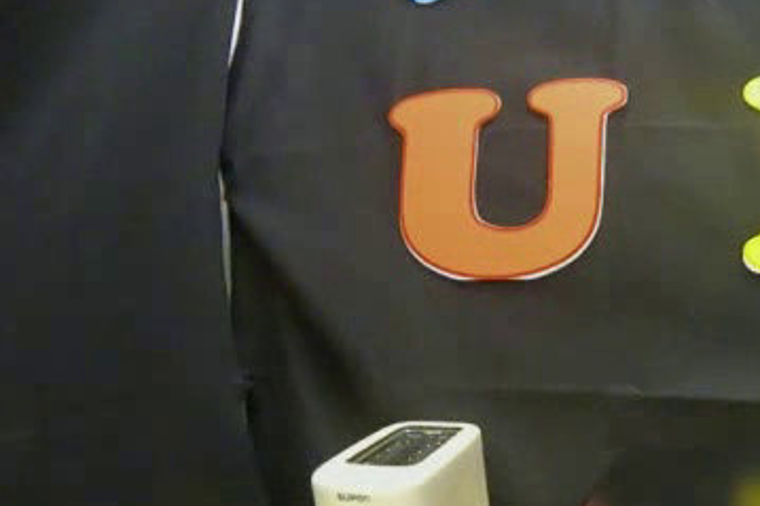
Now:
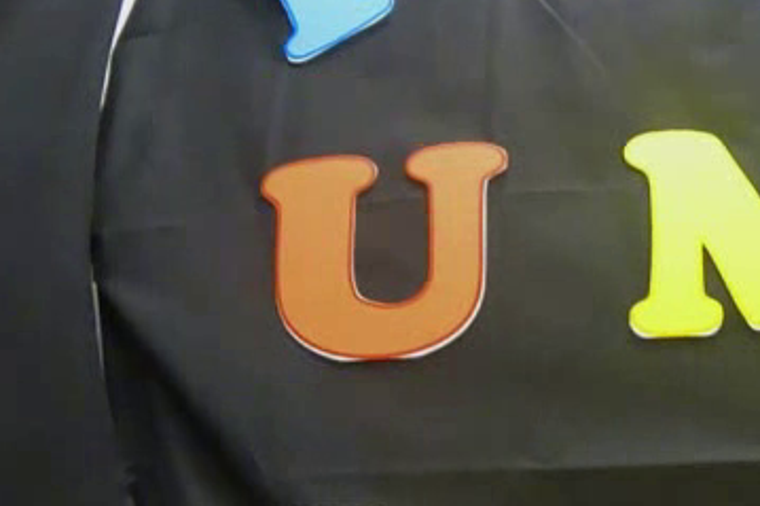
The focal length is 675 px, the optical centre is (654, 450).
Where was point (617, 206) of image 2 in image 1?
[736, 144]
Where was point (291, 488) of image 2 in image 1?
[402, 399]
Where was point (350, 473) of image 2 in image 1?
[460, 388]
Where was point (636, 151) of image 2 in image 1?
[755, 92]
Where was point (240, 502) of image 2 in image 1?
[352, 411]
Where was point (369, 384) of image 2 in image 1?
[484, 303]
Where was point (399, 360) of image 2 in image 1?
[514, 282]
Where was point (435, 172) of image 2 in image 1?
[556, 105]
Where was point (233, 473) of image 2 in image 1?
[349, 383]
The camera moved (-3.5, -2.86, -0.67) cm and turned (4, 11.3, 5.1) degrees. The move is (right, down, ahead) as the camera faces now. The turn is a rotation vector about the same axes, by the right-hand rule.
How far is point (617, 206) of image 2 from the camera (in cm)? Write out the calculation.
In image 1: (736, 144)
Lens distortion: too large to triangulate
Estimated depth ~ 72.9 cm
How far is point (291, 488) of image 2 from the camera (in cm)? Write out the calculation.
In image 1: (402, 399)
Lens distortion: too large to triangulate
Estimated depth ~ 73.6 cm
